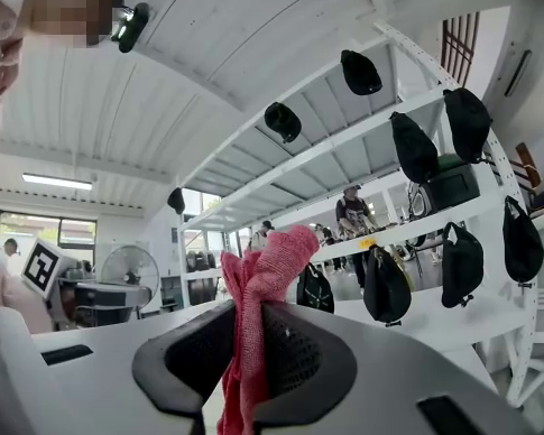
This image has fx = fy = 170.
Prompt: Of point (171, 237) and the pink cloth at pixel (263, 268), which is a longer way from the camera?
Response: Looks like point (171, 237).

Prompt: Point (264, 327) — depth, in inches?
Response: Point (264, 327) sits about 3.6 inches away.

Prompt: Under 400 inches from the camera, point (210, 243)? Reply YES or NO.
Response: YES.

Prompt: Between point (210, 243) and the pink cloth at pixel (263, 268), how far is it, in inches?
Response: Somewhere around 208.9 inches.

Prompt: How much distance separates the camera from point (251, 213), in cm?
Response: Close to 141.9 centimeters.

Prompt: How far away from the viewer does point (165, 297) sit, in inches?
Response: I'd say 131.7 inches.

